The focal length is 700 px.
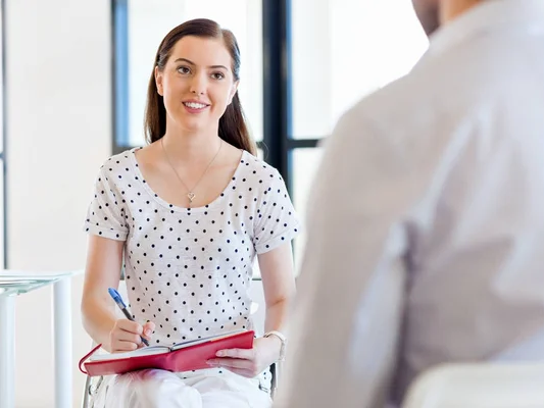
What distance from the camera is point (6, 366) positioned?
250 cm

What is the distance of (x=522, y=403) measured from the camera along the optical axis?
0.49m

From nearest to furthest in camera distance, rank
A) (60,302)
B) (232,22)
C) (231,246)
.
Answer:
(231,246), (60,302), (232,22)

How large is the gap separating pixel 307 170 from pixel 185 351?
6.82 feet

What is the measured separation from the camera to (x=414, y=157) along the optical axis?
61 centimetres

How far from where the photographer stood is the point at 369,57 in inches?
127

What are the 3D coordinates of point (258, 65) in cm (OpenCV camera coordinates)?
(-6, -66, 334)

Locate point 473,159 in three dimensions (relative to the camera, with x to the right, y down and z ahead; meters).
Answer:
(0.18, -0.04, 0.61)

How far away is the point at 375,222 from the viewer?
61cm

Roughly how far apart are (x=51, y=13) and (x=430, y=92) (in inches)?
127

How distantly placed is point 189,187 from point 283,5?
5.68 ft

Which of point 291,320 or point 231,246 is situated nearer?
point 291,320

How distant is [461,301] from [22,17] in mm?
3384

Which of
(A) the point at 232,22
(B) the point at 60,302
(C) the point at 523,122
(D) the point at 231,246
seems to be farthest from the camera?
(A) the point at 232,22

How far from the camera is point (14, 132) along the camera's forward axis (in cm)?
355

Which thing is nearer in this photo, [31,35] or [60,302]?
[60,302]

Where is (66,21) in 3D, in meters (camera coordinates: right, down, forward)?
(-1.03, -0.91, 3.46)

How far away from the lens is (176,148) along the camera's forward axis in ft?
6.16

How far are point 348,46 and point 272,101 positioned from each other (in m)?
0.44

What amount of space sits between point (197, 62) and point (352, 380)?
4.42ft

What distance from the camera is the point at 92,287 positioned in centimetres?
177

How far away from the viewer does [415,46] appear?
3.18 m

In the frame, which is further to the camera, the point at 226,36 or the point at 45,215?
the point at 45,215
